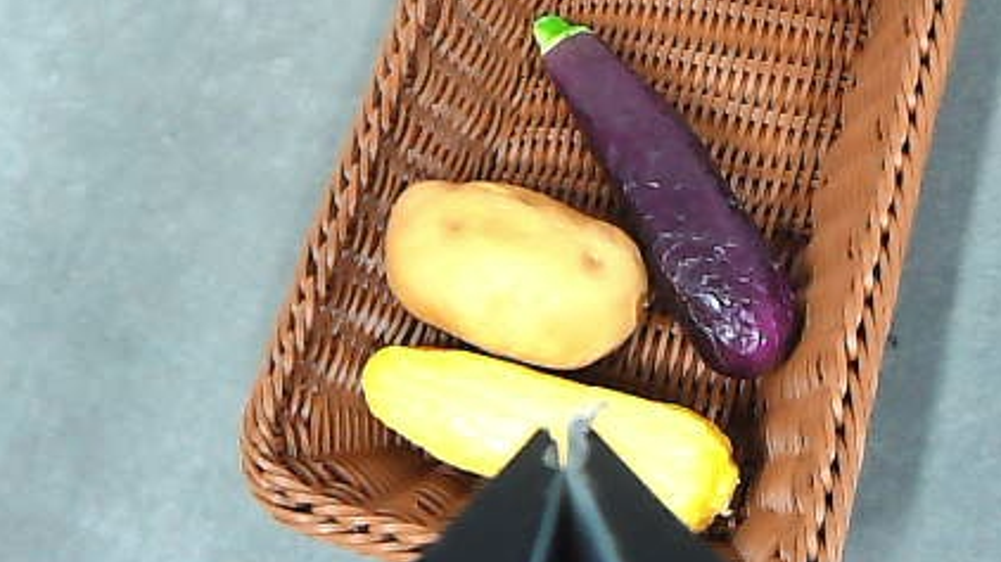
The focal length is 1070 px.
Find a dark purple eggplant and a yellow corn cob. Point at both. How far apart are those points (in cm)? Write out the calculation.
Dark purple eggplant: pixel (674, 207), depth ~ 36.0 cm
Yellow corn cob: pixel (489, 406), depth ~ 34.8 cm
Gap in the image plane ~ 9.0 cm
Depth gap = 36.0 - 34.8 = 1.2 cm
Straight-line distance = sqrt(gap in the image plane**2 + depth gap**2) = sqrt(9.0**2 + 1.2**2) = 9.1 cm
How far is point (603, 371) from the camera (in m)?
0.389
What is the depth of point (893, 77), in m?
0.361
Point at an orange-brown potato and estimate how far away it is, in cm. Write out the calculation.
Position in the image: (513, 271)
Opposite edges: (386, 240), (646, 305)
Span in pixels = sqrt((646 - 386)**2 + (305 - 240)**2) = 268 px
True span ~ 9.1 cm
Depth = focal length * true span / span in pixels = 1070 * 9.1 / 268 = 36.3 cm
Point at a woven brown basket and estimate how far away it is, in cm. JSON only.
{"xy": [845, 247], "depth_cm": 34.8}
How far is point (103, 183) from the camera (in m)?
0.465
